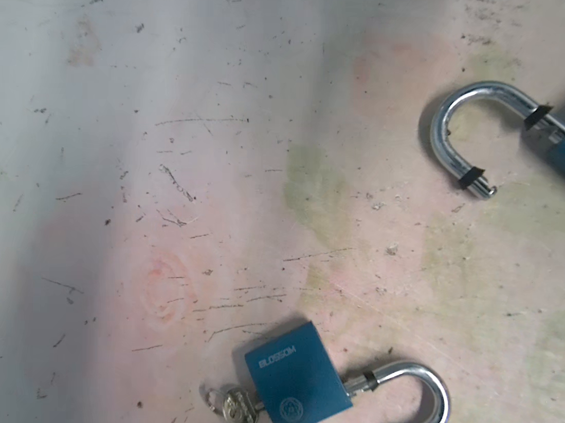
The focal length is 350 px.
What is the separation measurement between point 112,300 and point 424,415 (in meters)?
0.160

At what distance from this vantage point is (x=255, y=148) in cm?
18.1

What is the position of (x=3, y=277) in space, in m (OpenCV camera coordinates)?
(-0.171, 0.037, 0.186)

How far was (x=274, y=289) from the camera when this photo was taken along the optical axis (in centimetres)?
16.7

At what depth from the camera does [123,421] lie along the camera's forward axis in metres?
0.162

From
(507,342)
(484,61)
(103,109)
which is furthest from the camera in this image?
(103,109)

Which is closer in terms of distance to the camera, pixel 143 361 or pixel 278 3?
pixel 143 361

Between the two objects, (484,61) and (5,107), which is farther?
(5,107)

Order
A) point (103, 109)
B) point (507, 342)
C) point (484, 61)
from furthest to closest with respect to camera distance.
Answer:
point (103, 109) > point (484, 61) > point (507, 342)

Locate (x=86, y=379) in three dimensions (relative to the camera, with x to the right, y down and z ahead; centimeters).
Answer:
(-10.8, 8.6, 16.8)

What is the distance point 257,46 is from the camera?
0.630 ft

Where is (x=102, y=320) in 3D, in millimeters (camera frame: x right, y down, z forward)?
(-100, 56, 173)

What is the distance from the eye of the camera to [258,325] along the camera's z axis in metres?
0.164

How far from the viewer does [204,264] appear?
17.3 cm

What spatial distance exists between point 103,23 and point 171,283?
15.4cm

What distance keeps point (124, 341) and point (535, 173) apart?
0.205 m

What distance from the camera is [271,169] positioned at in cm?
17.8

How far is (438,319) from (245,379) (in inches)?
3.57

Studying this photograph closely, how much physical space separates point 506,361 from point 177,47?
21.4cm

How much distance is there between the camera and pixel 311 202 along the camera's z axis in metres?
0.173

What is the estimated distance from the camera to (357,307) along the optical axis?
0.528 ft

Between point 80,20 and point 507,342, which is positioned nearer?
point 507,342

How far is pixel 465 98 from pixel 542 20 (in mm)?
44
